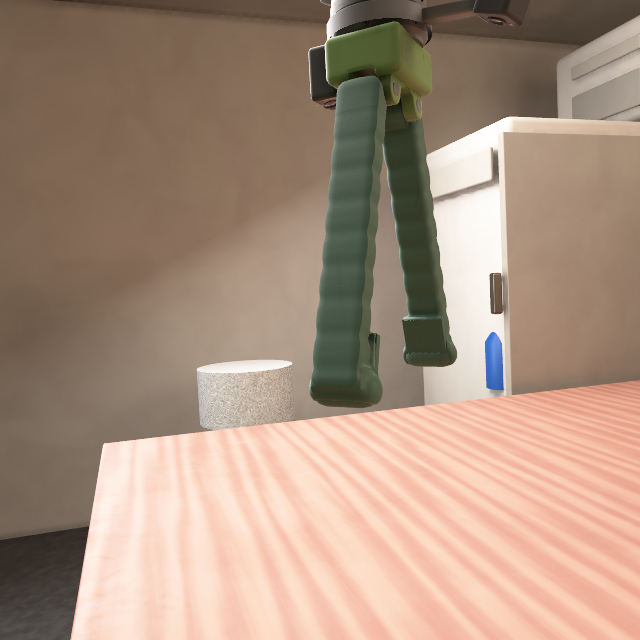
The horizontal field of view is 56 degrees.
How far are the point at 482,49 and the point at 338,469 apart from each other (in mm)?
3216

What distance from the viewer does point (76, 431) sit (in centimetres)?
316.6

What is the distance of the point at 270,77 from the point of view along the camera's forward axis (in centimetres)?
340.0

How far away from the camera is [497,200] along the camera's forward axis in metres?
2.54

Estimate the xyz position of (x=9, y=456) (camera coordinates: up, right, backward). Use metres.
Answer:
(-0.691, -1.571, -3.074)

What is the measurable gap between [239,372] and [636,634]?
6.496ft

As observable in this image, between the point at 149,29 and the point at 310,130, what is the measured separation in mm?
993

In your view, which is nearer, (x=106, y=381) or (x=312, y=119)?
(x=106, y=381)

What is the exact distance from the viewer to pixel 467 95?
3775mm

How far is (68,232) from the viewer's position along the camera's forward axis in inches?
122.72

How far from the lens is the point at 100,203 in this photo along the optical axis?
3158 millimetres

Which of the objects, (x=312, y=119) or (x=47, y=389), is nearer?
(x=47, y=389)

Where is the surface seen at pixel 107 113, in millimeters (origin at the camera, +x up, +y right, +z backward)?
(1071, -1102, -3151)

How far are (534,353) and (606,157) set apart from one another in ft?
2.93

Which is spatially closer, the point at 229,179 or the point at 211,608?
the point at 211,608

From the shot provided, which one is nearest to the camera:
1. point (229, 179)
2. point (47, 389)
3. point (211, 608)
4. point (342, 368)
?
point (342, 368)

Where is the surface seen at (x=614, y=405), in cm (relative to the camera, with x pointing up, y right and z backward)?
(-29.5, 101.6, -209.5)

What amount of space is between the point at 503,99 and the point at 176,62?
2.02 m

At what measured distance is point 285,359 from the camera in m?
3.49

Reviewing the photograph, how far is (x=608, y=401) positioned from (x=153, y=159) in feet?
8.10

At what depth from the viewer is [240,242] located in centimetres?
338.5

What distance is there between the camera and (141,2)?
122.93 inches

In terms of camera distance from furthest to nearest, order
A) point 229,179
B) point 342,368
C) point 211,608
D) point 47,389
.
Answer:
point 229,179 → point 47,389 → point 211,608 → point 342,368
